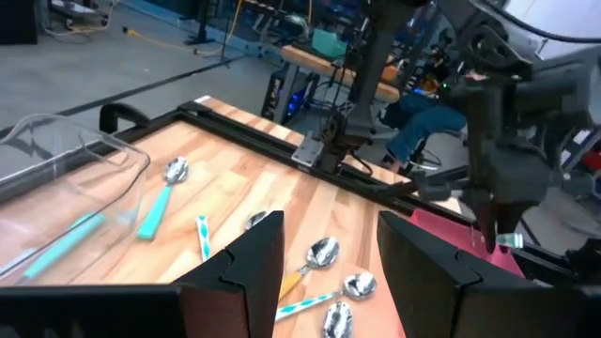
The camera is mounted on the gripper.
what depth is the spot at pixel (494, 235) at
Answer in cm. 37.1 cm
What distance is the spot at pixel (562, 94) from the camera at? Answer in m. 0.280 m
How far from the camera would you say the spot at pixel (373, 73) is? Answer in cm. 57.4 cm
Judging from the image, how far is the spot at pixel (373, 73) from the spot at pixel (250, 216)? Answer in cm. 34.8 cm
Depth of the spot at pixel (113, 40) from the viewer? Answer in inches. 132.2 in
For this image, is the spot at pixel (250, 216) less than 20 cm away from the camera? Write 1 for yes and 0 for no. 0
